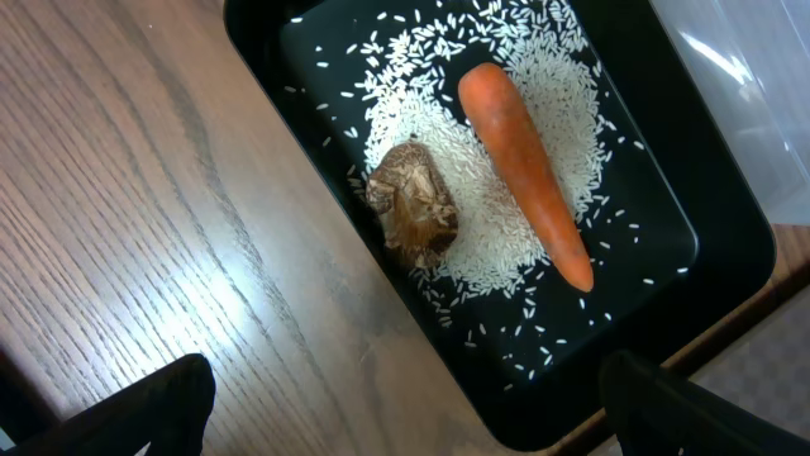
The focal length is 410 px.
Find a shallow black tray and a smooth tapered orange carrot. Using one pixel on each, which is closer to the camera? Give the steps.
Shallow black tray: pixel (704, 233), depth ≈ 25.3 cm
Smooth tapered orange carrot: pixel (494, 105), depth ≈ 20.9 cm
Depths: 20.9 < 25.3
Closer: smooth tapered orange carrot
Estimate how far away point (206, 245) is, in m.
0.222
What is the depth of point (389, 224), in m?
0.217
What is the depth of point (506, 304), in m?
0.243
